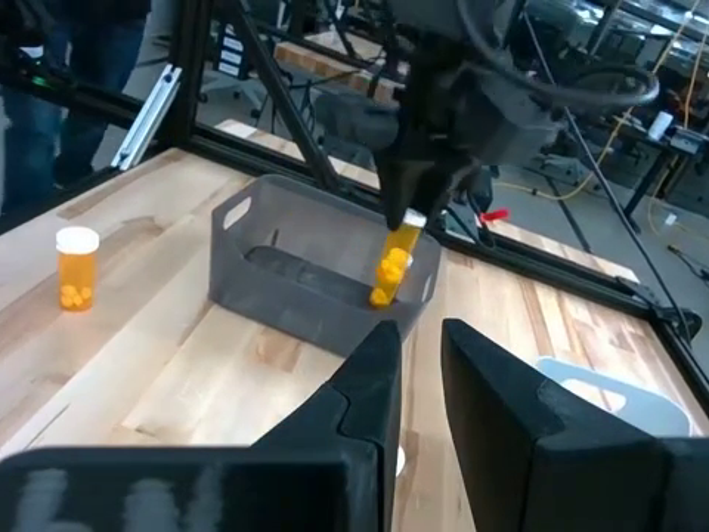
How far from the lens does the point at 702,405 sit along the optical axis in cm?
51.5

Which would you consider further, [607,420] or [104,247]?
[104,247]

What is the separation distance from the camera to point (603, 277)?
69.9 centimetres

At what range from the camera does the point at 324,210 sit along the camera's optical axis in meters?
0.501

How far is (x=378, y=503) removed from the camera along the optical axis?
59 millimetres

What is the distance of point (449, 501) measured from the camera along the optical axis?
12.86 inches

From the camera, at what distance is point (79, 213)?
0.481m

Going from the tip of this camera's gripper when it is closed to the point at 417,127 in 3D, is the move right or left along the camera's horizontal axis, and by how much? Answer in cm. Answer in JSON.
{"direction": "right", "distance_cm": 2.5}

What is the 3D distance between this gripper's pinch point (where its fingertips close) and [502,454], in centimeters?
4.1

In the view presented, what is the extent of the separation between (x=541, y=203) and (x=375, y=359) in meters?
3.945

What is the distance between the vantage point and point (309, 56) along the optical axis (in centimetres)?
157.8

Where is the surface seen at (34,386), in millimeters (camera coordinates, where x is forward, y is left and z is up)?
(314, 200, -76)

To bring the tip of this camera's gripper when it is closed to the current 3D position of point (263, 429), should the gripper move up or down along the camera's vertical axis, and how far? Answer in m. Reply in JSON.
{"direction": "down", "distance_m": 0.094}

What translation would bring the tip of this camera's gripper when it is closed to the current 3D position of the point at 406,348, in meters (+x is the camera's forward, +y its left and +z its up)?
(0.346, -0.033, -0.059)

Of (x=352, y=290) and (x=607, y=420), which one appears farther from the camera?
(x=352, y=290)

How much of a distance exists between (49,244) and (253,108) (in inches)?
118.97

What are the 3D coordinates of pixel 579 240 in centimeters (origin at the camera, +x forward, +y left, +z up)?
(330.5, -159.2, 18.4)

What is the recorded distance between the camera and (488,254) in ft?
2.170

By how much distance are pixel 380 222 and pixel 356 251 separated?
0.044 meters

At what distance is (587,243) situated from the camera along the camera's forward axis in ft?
10.876

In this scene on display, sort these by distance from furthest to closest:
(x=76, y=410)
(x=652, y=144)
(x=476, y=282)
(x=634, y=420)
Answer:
1. (x=652, y=144)
2. (x=476, y=282)
3. (x=634, y=420)
4. (x=76, y=410)

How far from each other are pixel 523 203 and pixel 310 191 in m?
3.380

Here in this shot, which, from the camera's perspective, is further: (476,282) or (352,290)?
(476,282)

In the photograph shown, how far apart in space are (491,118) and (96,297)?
326mm

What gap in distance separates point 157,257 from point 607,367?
49.1cm

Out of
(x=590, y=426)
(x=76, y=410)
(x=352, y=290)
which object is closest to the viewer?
(x=590, y=426)

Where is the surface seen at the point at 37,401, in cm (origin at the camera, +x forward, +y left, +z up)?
(30.5, 19.3, -8.3)
